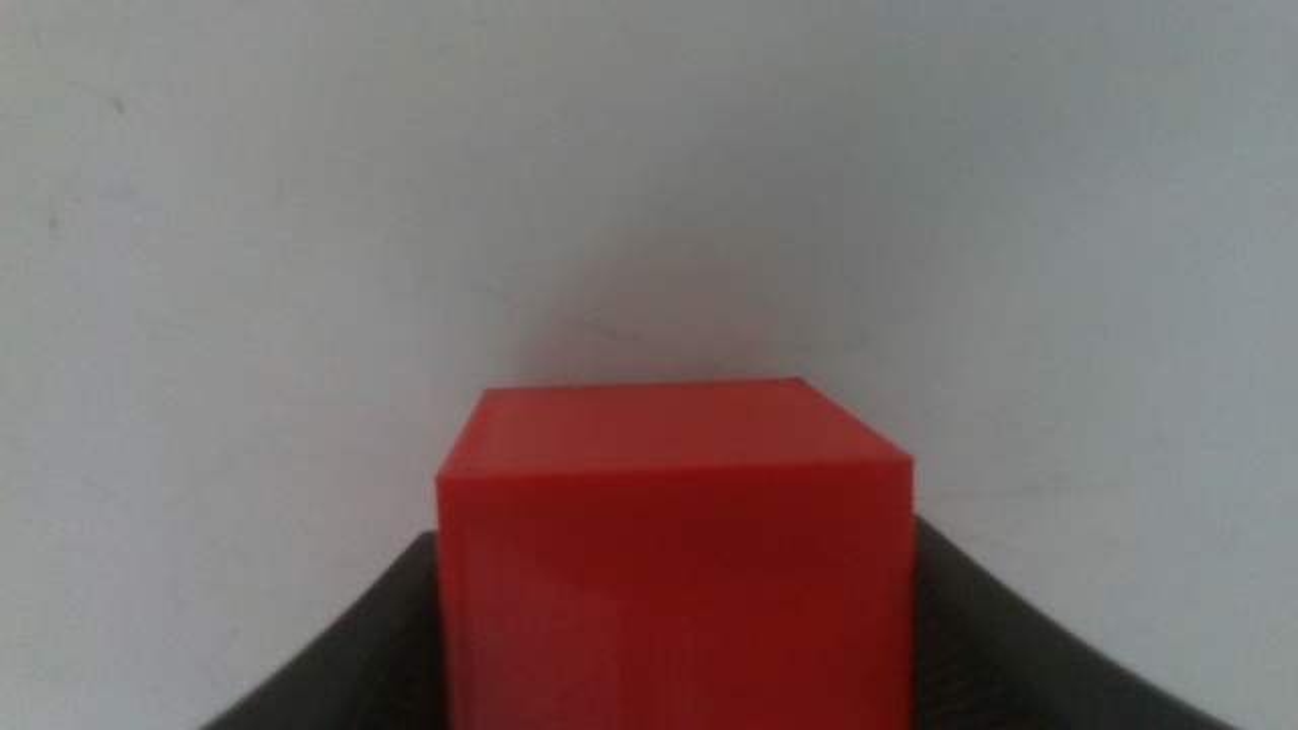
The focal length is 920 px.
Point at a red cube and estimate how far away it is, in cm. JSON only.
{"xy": [678, 528], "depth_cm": 9.5}
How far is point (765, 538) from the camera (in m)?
0.10
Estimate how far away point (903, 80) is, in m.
0.14
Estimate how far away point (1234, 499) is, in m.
0.16
